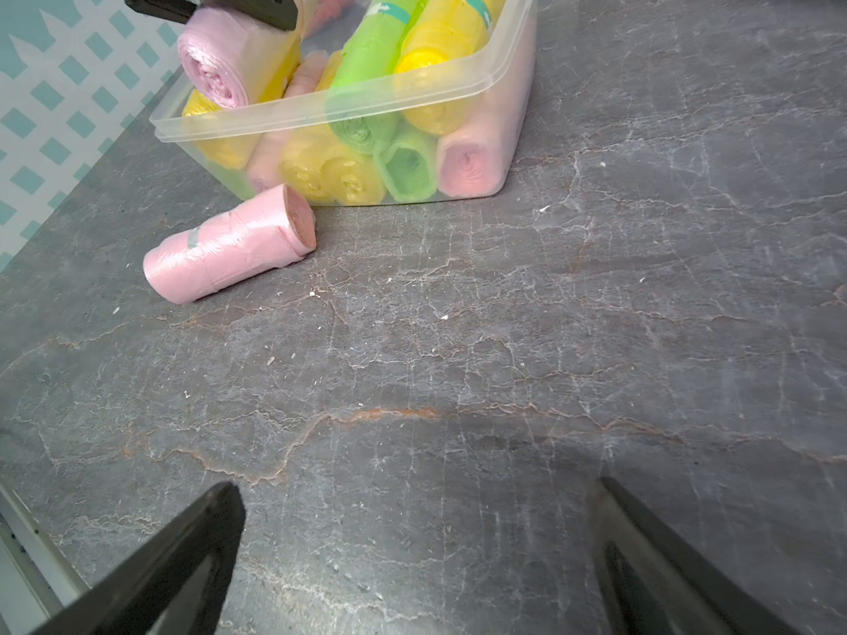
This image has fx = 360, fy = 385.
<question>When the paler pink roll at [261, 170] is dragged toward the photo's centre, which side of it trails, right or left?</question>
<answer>left</answer>
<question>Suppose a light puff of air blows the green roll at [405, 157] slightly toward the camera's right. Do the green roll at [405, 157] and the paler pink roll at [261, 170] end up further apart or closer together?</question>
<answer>further apart</answer>
